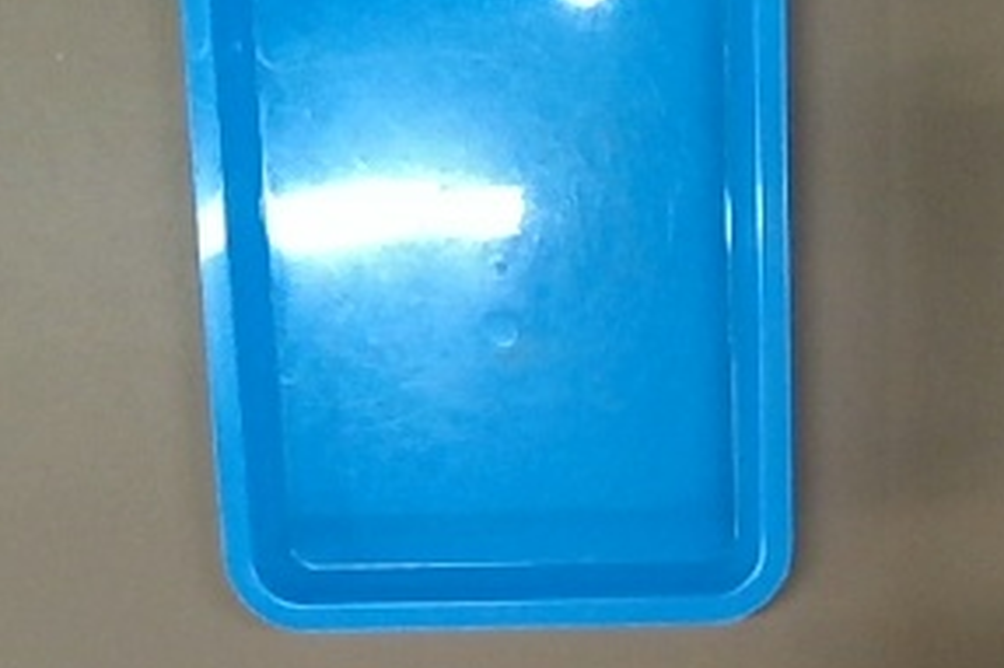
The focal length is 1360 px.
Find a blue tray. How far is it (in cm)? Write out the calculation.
Location: (491, 92)
Endpoints: (201, 257), (785, 239)
Size in pixels = √((785 - 201)² + (257 - 239)²) = 584 px
True size ≈ 26.3 cm
Depth = focal length · true size / size in pixels = 1360 · 26.3 / 584 = 61.2 cm
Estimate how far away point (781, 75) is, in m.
0.59
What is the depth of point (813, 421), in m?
0.64
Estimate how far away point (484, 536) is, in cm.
65.1
